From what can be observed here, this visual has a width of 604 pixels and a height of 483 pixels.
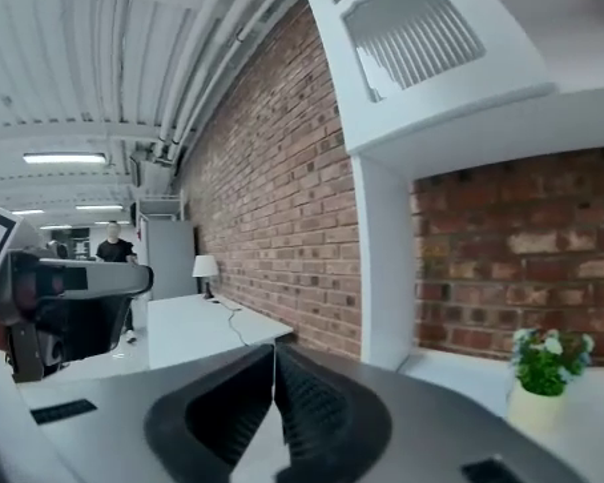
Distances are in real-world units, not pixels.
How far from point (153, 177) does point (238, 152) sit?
9.143 feet

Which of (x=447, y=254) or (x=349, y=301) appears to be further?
(x=349, y=301)

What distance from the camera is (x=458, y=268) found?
0.451 metres

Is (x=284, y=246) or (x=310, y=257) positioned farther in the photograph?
(x=284, y=246)

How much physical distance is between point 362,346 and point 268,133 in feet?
3.513

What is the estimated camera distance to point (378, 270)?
0.333 m

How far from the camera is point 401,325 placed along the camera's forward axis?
40.8 cm

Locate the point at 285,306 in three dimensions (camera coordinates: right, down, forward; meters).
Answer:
(-0.078, 0.323, 0.959)

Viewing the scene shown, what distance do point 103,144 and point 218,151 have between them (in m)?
2.396

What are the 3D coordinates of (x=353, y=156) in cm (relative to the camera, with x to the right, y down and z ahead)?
(8.8, -14.2, 32.4)

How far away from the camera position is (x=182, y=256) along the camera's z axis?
73.82 inches

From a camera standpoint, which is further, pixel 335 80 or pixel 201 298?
pixel 201 298

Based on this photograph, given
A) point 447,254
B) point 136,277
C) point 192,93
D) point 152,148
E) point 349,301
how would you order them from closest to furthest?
point 136,277, point 447,254, point 349,301, point 192,93, point 152,148

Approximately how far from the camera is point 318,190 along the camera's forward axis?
2.580 feet

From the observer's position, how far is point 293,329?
3.007 feet

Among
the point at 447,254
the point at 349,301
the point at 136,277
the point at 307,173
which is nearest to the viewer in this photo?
the point at 136,277

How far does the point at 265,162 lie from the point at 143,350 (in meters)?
2.426

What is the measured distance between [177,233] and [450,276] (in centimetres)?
219.0

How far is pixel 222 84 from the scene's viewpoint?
1.413 metres

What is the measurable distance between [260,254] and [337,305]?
552 mm

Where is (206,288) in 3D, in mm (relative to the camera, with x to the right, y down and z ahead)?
(-773, 384, 1499)

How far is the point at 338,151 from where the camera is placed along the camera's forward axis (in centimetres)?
70.6

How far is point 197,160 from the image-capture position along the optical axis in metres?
2.034
